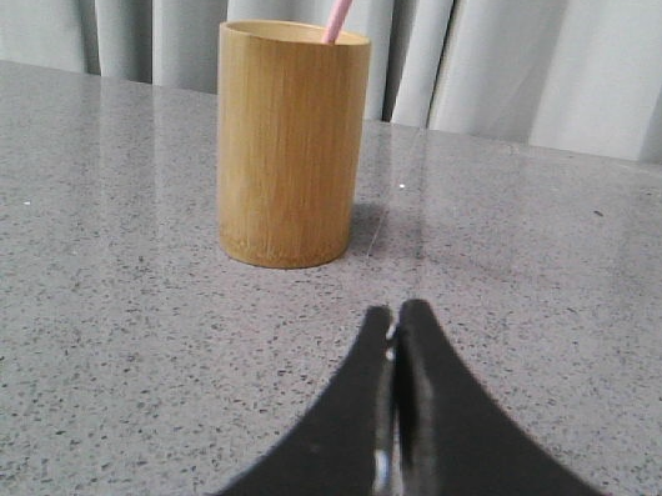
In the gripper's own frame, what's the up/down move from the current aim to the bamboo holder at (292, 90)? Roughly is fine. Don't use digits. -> up: five millimetres
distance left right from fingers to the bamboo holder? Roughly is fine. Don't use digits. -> left: fifty-six millimetres
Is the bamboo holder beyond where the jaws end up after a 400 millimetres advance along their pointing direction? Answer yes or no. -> no
